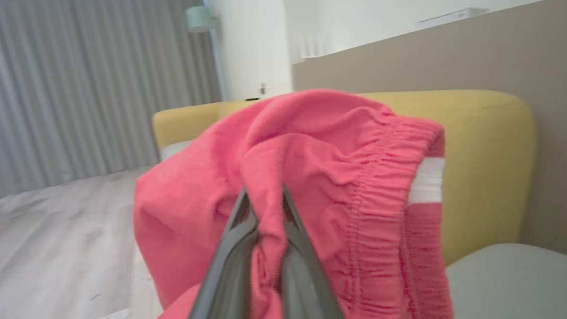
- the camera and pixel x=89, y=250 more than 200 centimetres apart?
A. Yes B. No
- B
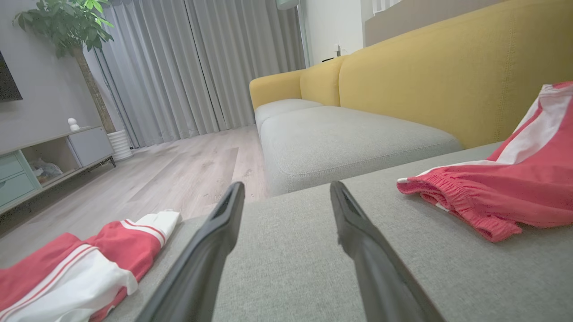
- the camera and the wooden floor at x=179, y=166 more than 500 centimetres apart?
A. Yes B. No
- B
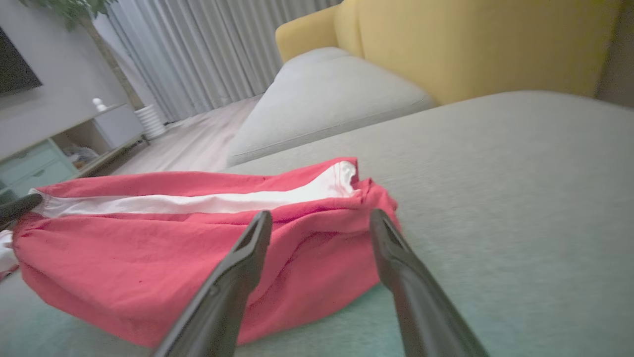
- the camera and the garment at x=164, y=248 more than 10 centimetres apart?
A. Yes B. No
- A
